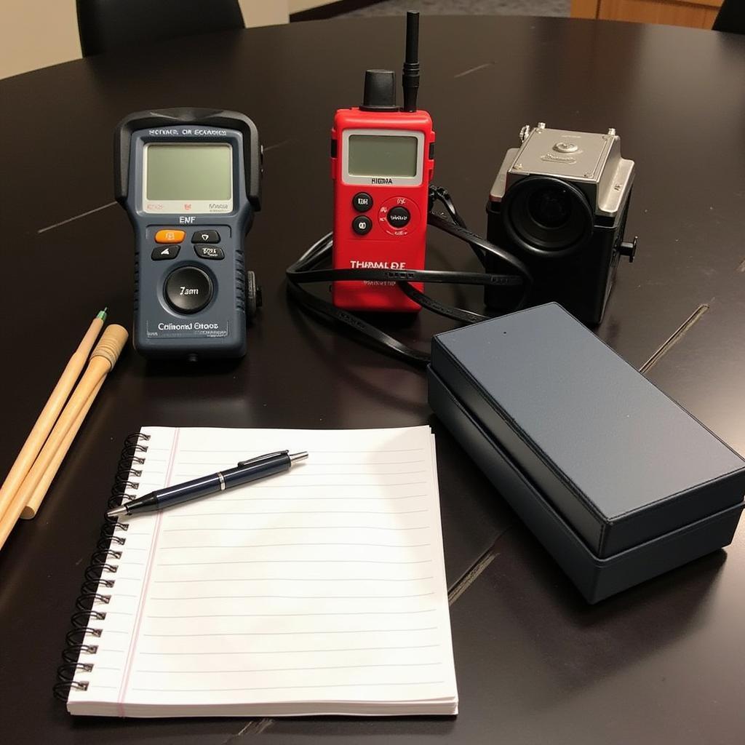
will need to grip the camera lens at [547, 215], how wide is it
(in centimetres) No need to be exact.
7 cm.

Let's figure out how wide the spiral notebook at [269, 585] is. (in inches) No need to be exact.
10 in.

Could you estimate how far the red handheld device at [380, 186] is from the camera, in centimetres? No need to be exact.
105 cm.

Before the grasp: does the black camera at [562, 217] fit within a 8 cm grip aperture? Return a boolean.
False

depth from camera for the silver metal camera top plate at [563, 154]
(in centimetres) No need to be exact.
103 cm.

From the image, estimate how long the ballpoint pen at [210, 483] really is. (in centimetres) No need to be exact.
15 cm.

